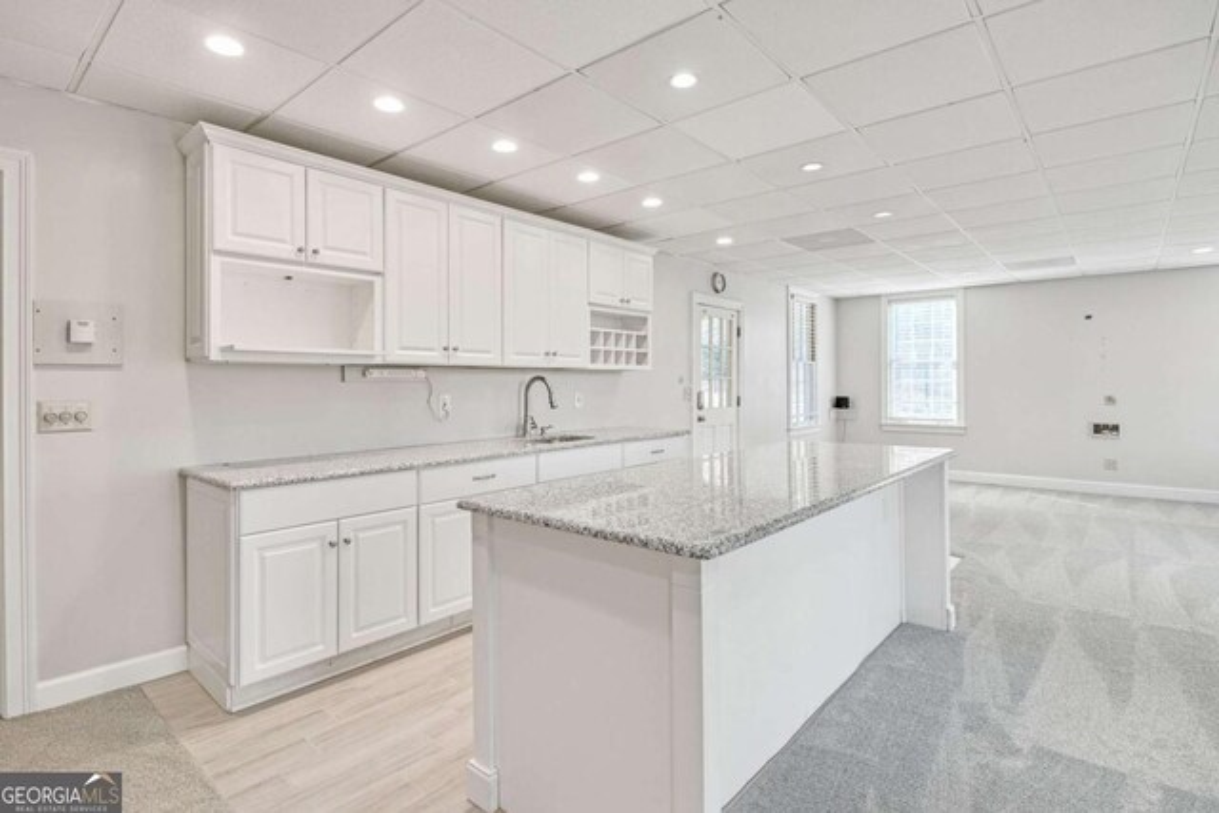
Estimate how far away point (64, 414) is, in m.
2.529
